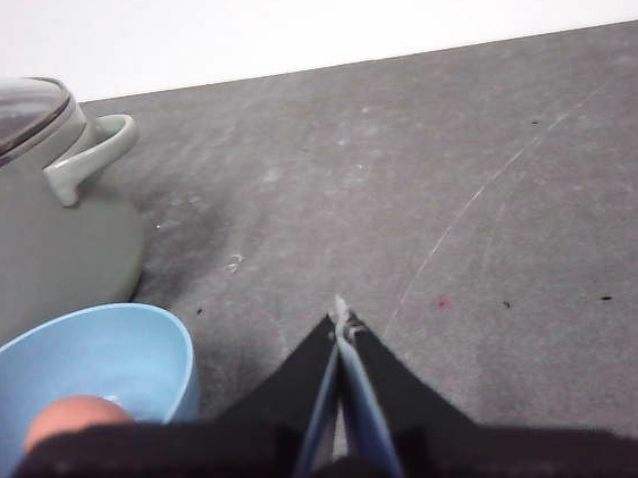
> Between the point at (x=167, y=158) and the point at (x=488, y=161), which is nearer the lens?
point at (x=488, y=161)
> What's the camera's distance to the point at (x=590, y=89) (cm)?
50.8
> Of the two, the point at (x=446, y=65) and the point at (x=50, y=248), which one is farther back?
point at (x=446, y=65)
> Tell me if the point at (x=190, y=102) is beyond 200 cm from the camera. Return a boolean.
False
> what is distance of the point at (x=139, y=342) to the camera
Answer in cm.
28.2
> Work out how far the point at (x=446, y=65) is from the point at (x=50, y=248). Answer in cm.
54.1
